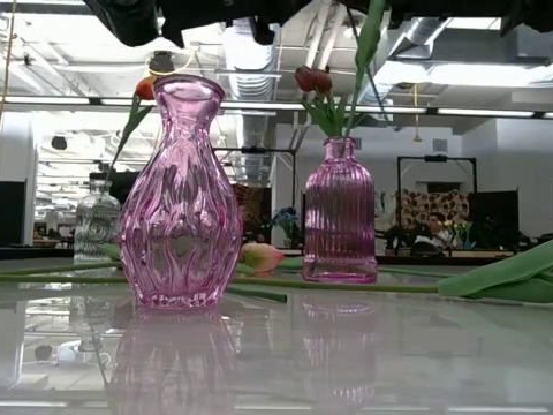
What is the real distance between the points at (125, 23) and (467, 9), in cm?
38.4
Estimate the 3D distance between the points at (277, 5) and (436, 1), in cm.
19.3
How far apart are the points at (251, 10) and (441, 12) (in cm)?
22.2
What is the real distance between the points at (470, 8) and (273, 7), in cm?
23.4
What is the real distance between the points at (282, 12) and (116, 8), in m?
0.21
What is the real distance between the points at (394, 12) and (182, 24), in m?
0.30
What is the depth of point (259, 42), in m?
0.55
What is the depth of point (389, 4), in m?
0.39
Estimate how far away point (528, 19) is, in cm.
42.9
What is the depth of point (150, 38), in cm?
46.2
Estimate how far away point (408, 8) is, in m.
0.43
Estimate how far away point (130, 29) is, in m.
0.43
